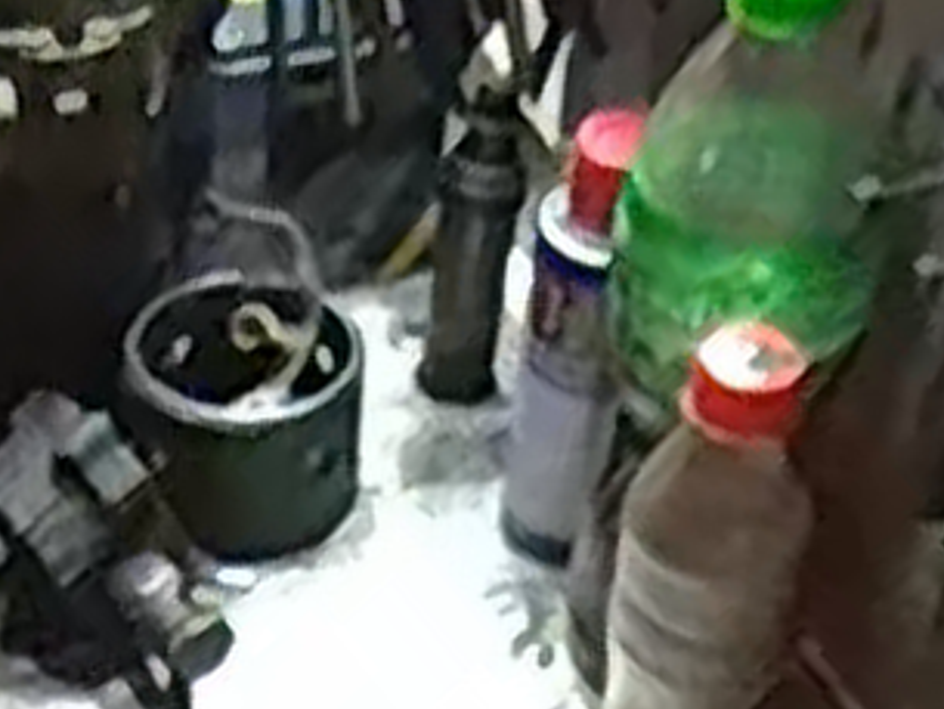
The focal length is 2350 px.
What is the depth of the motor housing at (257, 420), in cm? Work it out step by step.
Edge pixels: (240, 275), (240, 568)
Physical size ≈ 10.9 cm
Size in the image = 568 − 275 = 293 px
Distance = focal length × physical size / size in the image = 2350 × 10.9 / 293 = 87.4 cm
